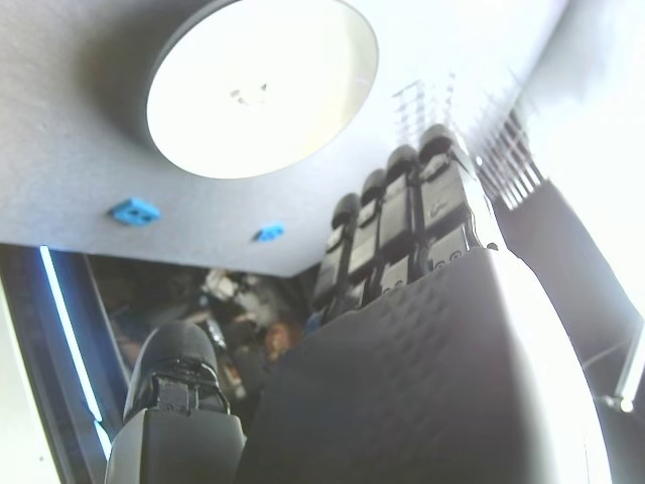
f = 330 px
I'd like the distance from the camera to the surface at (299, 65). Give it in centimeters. 26.9cm
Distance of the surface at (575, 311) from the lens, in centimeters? 65.1cm
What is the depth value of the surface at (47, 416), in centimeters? 44.0cm
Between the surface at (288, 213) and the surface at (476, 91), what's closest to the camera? the surface at (476, 91)
